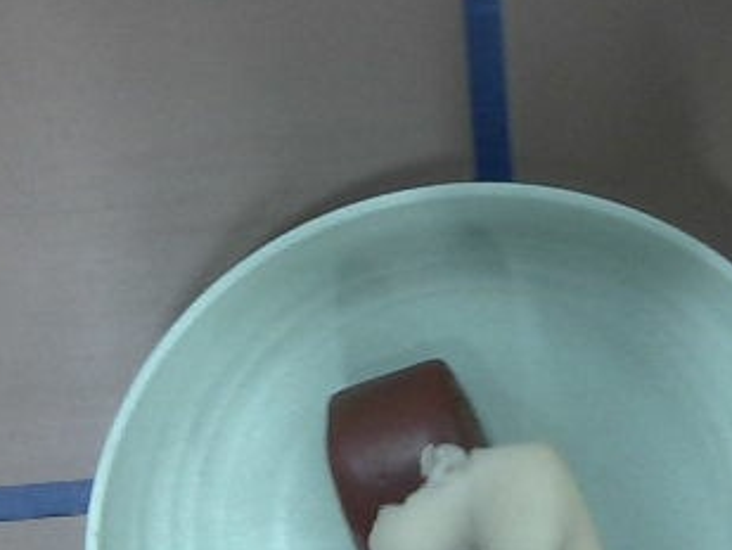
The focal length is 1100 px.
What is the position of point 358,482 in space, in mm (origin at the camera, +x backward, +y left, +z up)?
(-260, 2, -49)

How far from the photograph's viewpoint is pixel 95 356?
30.1 cm

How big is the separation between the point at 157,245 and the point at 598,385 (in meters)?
0.123

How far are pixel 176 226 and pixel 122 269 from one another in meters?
0.019

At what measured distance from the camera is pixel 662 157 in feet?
0.926

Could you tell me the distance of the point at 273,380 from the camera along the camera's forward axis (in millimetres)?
294

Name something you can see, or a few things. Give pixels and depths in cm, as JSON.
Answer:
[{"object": "cream bun", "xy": [491, 522], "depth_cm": 16.0}]

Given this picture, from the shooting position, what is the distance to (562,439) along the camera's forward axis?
0.964 ft

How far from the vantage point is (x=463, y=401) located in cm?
27.3

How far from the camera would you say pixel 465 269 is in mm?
284

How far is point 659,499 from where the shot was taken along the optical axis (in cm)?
29.5

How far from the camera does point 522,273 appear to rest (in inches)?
11.15

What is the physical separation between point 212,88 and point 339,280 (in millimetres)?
60

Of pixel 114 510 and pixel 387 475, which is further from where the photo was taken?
pixel 114 510

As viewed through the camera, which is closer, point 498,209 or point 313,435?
point 498,209

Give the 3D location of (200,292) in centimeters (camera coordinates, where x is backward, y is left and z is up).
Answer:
(-29.6, 4.4, -0.5)

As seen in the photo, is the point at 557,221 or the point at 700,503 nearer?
the point at 557,221

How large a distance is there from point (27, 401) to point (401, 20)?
0.144 meters
